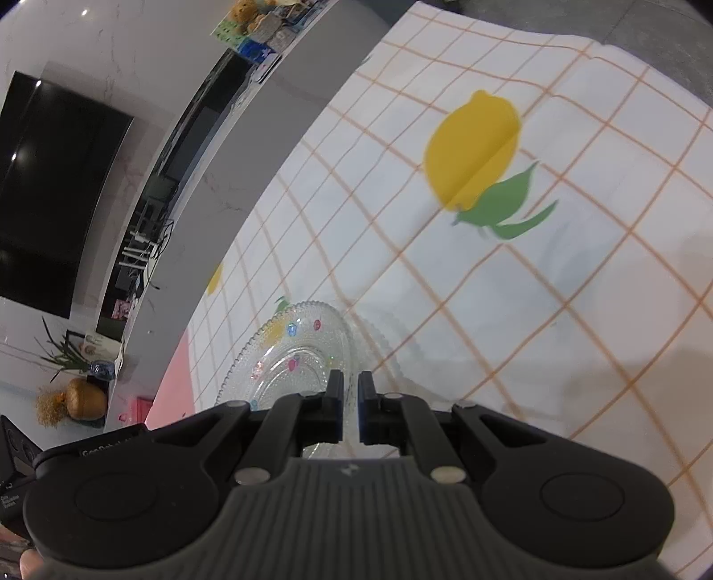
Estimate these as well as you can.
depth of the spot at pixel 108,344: 170.9 cm.
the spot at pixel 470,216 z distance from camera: 18.2 cm.
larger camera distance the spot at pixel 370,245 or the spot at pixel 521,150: The spot at pixel 370,245.
